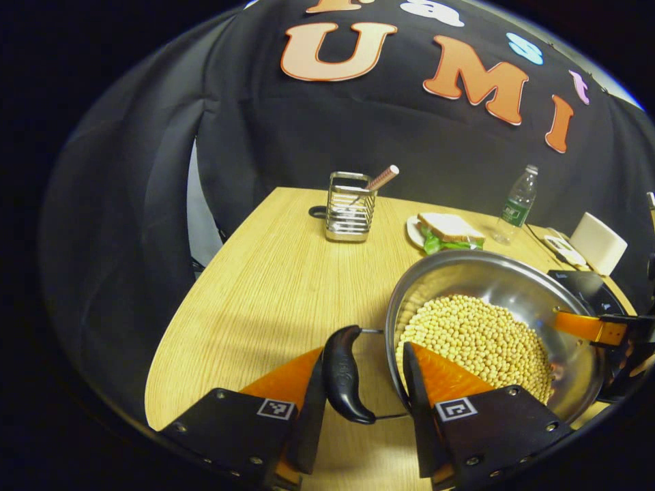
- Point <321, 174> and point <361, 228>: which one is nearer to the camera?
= point <361, 228>
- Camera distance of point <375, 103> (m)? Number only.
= 0.458
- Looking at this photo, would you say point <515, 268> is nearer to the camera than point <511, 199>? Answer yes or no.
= yes
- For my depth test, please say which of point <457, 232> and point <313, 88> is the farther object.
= point <313, 88>
